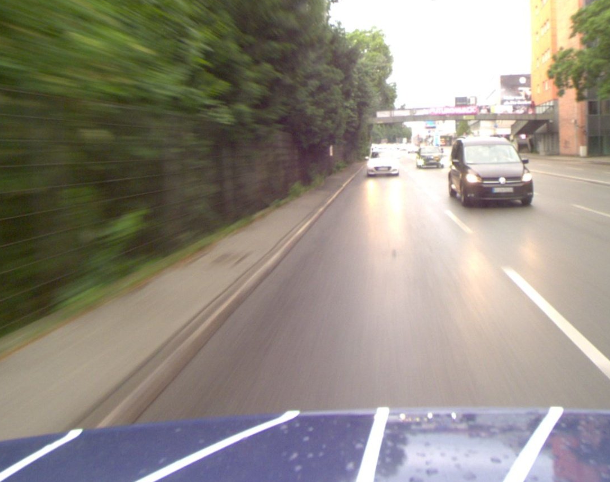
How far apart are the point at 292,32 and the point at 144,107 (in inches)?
171

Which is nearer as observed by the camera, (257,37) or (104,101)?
(104,101)

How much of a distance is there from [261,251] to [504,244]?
3.94 meters

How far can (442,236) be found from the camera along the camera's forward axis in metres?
9.30

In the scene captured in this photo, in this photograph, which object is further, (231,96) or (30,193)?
(231,96)

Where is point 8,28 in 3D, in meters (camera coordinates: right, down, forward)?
(-2.52, -1.86, 4.64)

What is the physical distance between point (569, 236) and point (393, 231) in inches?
131

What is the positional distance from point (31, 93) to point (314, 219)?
290 inches

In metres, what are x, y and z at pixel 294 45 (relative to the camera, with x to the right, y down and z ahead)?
(-0.18, -4.05, 10.30)

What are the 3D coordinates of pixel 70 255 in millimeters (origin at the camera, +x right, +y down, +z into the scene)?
(-2171, 95, 5416)

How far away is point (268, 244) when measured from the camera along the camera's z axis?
8.65 meters

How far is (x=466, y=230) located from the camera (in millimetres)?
9833

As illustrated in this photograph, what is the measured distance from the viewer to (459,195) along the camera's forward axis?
43.7 feet

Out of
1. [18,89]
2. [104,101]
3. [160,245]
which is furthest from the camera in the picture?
[160,245]

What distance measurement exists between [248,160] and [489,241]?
16.8ft

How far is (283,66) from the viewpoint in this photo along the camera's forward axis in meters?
10.7

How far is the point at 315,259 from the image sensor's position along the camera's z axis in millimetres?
8084

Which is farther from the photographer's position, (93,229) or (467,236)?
(467,236)

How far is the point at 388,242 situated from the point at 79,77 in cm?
573

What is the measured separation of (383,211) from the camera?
13178 millimetres

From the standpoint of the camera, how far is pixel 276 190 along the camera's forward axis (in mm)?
13578

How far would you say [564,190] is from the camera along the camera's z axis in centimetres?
1593

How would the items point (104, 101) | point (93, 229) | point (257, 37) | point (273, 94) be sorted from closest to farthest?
point (104, 101), point (93, 229), point (257, 37), point (273, 94)
